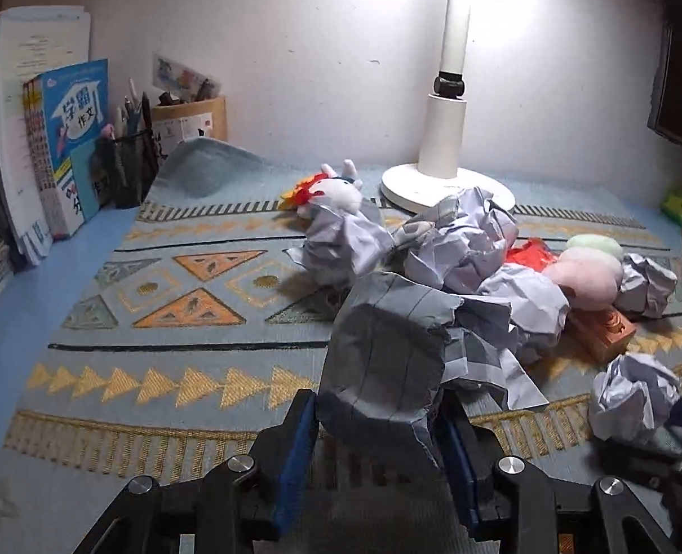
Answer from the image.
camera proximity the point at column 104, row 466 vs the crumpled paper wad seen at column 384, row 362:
the crumpled paper wad seen at column 384, row 362
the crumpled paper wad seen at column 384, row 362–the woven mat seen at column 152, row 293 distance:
21.3 cm
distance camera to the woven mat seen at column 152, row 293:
24.1 cm
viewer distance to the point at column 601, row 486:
5.4 cm
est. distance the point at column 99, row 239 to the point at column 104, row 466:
28.6 cm
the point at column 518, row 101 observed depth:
40.3 cm
